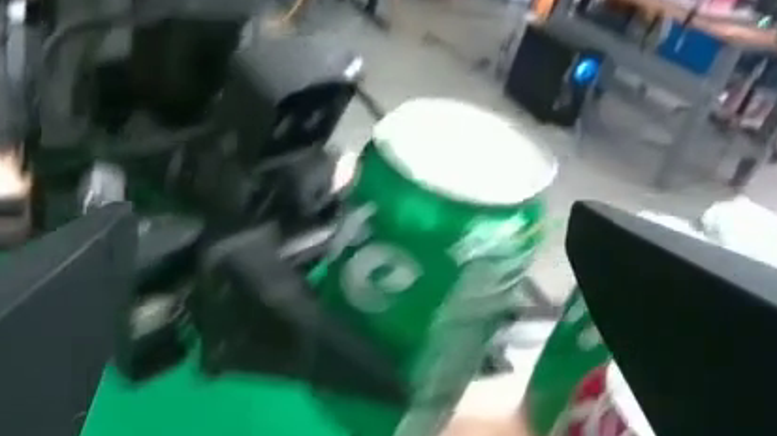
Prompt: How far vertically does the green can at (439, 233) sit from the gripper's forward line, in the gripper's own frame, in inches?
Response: Down: 1.4 inches.

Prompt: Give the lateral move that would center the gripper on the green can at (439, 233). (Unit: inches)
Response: Right: 1.1 inches.

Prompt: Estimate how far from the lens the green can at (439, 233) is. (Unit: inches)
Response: 6.9 inches.

